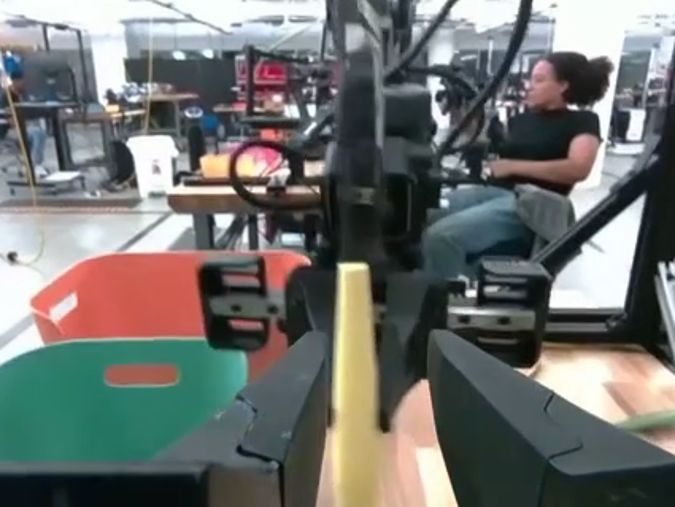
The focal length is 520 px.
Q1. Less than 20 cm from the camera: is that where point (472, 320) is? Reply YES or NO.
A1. NO.

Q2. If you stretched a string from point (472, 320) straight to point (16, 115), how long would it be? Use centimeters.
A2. 570.2 cm.

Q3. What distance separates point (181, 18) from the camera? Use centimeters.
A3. 491.1 cm.

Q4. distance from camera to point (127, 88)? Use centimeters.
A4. 502.9 cm.

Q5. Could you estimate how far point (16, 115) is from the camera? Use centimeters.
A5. 485.5 cm.

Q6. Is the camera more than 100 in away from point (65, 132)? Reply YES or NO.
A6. YES.

